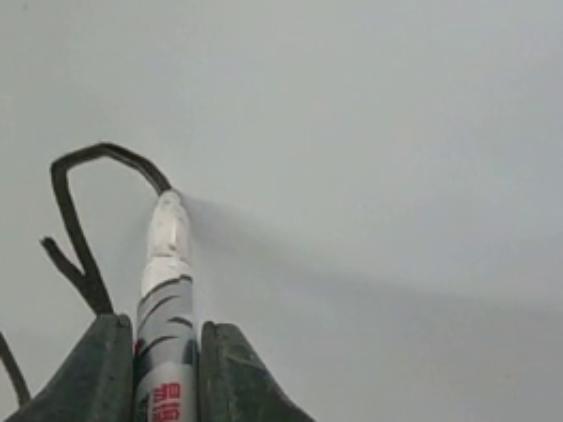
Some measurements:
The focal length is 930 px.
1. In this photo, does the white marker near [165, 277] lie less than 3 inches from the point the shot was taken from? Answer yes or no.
No.
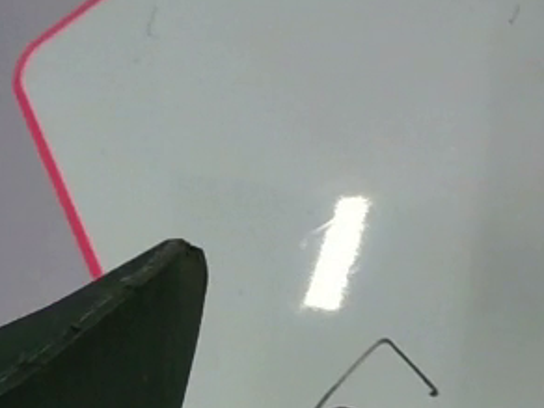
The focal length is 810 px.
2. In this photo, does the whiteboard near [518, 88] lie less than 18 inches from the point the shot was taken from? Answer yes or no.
Yes.
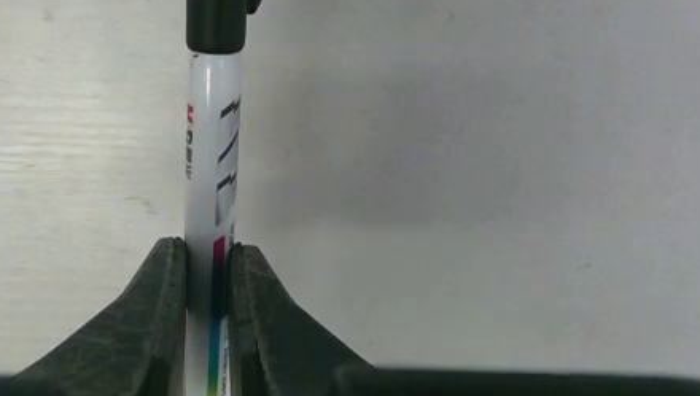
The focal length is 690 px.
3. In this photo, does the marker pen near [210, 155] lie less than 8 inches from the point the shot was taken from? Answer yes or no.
Yes.
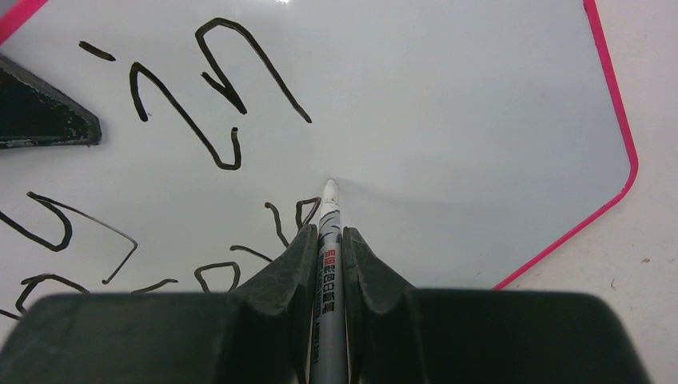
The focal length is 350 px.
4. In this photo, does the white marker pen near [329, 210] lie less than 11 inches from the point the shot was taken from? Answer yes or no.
Yes.
